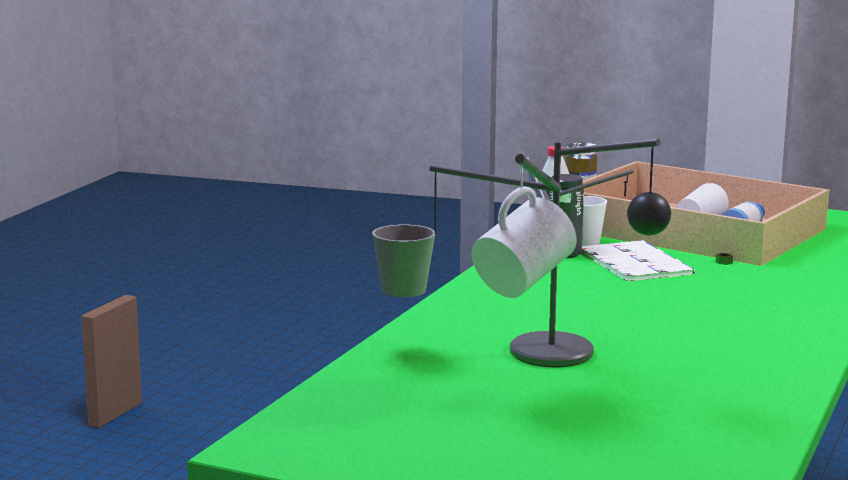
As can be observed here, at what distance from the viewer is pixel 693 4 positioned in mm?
5144

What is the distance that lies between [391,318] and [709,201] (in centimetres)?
172.9

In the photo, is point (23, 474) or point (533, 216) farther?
point (23, 474)

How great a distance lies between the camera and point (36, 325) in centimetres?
414.0

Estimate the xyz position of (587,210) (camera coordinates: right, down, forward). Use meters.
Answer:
(0.286, -0.052, 2.492)

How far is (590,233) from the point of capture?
98.81 inches

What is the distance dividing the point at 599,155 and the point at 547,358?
11.528 feet

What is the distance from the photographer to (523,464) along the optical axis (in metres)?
1.650

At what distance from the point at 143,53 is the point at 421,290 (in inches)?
162.93

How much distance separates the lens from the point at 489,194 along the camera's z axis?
4.089 m

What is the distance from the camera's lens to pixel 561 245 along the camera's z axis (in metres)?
1.831

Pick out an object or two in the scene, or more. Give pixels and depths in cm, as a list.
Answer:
- cup (706,200): 262.5 cm
- mug (523,244): 179.4 cm

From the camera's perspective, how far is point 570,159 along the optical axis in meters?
2.742

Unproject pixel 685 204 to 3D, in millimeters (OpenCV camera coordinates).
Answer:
(480, -65, 2619)

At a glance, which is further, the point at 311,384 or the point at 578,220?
the point at 578,220

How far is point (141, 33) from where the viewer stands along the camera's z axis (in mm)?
5854

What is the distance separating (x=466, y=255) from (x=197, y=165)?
2.095m

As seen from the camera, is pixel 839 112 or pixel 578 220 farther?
pixel 839 112
